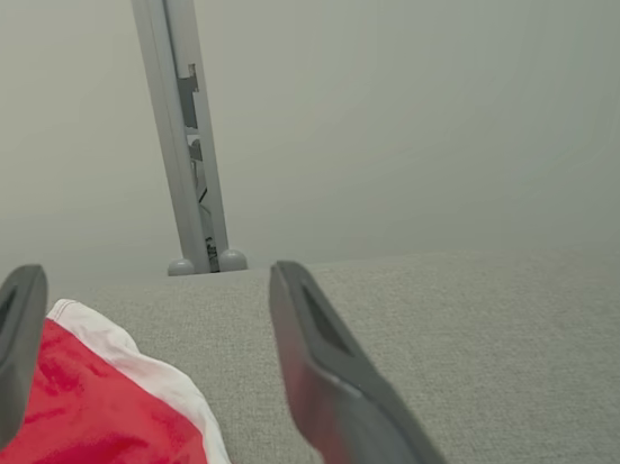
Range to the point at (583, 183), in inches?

It's about 31.9 inches away.

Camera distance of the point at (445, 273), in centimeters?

I'd estimate 46.6 centimeters.

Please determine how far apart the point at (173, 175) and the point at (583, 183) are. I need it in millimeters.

I'd say 519 millimeters.

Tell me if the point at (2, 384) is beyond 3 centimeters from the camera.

yes

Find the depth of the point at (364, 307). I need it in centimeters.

It's about 41.7 centimeters away.

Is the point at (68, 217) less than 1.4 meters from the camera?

yes

